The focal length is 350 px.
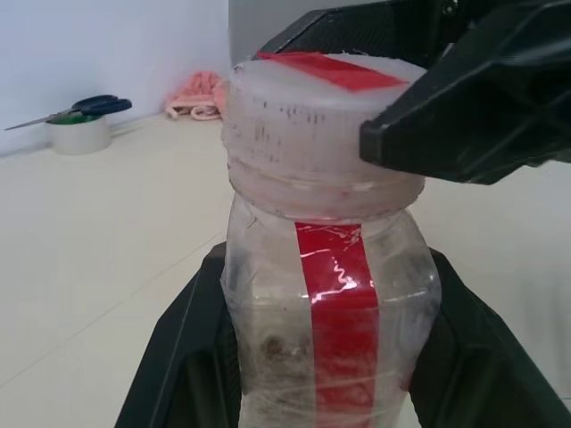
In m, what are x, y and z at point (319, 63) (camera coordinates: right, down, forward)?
(0.006, -0.029, 0.067)

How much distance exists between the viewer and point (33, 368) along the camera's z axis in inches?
8.56

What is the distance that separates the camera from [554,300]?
27.4 cm

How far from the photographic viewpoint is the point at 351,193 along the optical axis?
57 millimetres

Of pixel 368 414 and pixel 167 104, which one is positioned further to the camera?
pixel 167 104

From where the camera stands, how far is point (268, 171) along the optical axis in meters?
0.058

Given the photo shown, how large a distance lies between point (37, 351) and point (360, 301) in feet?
0.836

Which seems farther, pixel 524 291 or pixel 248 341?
pixel 524 291

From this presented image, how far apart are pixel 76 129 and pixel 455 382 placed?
58.4cm

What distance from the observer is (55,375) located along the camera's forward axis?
0.214 meters

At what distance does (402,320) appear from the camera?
0.197 ft

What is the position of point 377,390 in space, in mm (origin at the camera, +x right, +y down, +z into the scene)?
(17, 33, 66)

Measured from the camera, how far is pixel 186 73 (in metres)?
0.764

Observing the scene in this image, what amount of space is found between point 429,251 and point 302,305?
1.13 inches

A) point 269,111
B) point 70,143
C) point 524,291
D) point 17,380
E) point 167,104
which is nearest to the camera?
point 269,111

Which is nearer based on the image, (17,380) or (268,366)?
(268,366)

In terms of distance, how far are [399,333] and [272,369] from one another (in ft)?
0.078

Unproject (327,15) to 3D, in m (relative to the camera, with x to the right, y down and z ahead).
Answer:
(0.010, -0.050, 0.086)

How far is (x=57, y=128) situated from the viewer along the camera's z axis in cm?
50.7

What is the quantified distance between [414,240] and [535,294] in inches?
11.13

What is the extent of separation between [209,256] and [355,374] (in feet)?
0.123

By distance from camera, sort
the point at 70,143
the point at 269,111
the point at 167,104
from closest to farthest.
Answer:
the point at 269,111, the point at 70,143, the point at 167,104

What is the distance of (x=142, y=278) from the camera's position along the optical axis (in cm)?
29.0
